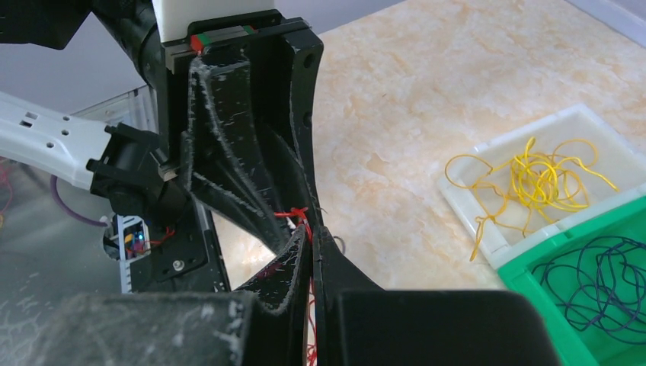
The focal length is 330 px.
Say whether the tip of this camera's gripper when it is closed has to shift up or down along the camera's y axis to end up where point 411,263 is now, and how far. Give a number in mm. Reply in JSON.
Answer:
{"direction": "down", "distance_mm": 73}

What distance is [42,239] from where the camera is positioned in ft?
1.592

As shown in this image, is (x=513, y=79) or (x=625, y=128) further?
(x=513, y=79)

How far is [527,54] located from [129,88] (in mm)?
720

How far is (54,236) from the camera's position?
48.5cm

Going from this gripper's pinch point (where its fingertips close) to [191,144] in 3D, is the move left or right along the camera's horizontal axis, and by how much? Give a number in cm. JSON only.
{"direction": "left", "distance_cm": 6.3}

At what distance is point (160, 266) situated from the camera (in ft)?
1.410

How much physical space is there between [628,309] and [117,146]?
0.559 m

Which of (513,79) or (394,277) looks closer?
(394,277)

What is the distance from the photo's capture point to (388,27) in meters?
0.622

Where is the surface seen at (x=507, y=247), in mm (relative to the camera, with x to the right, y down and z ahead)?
(190, 64, 338)

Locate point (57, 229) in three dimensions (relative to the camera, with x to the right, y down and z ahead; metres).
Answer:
(-0.400, 0.067, 0.490)

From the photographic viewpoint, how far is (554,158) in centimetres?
40.1

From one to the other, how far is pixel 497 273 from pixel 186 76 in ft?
1.137

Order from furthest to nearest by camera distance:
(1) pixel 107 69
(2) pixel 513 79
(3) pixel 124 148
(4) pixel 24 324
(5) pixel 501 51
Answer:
(1) pixel 107 69, (5) pixel 501 51, (2) pixel 513 79, (4) pixel 24 324, (3) pixel 124 148

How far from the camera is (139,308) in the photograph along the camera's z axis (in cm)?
3.2

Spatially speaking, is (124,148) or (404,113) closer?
(124,148)

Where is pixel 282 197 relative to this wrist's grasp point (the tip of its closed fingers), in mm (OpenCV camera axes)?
(-19, -13, 34)

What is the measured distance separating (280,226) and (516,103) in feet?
1.499

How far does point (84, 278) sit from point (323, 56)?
515mm

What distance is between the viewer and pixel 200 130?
0.526ft

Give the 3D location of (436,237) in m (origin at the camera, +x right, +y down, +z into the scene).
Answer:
(0.139, 0.064, 0.404)

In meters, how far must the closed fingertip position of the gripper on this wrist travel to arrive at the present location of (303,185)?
0.041

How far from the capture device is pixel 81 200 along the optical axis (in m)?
0.513

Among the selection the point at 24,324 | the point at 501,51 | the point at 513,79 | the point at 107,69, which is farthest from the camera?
the point at 107,69

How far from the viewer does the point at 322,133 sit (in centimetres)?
51.3
